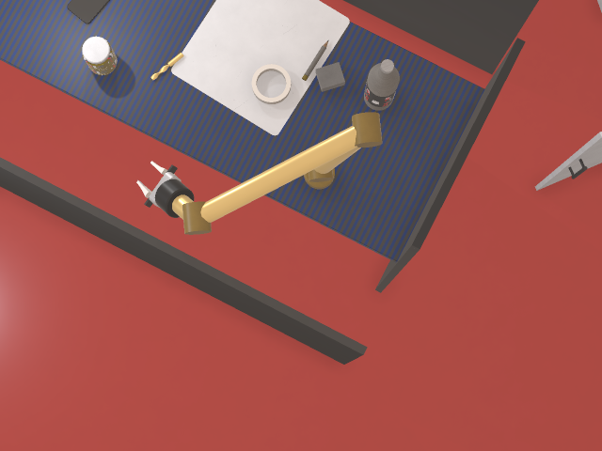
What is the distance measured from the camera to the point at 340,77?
3165 mm

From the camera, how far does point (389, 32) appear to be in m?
4.02

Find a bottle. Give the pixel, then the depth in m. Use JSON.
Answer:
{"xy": [381, 85], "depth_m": 2.982}

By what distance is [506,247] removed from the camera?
3.93 metres

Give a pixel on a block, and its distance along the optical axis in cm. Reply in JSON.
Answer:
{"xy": [330, 76], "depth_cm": 316.6}

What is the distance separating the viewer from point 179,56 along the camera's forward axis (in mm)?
3192

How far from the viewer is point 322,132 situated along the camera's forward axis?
318.2 cm

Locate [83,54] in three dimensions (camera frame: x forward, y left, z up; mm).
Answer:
(3084, 537, 421)

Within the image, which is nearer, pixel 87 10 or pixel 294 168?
pixel 294 168

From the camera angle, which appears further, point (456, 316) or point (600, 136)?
point (456, 316)

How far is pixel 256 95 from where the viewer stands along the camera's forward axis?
10.394ft

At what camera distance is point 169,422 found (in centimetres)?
385.1

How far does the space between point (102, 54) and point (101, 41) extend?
3.4 centimetres

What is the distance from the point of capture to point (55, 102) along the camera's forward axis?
13.059 ft

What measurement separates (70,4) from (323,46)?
0.66 metres

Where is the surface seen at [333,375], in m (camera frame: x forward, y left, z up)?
(3.873, -0.101, -0.465)

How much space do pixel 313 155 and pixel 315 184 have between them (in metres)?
0.46

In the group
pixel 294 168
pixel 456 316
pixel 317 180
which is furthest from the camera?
pixel 456 316

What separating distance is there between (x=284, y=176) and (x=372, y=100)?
50.9 centimetres
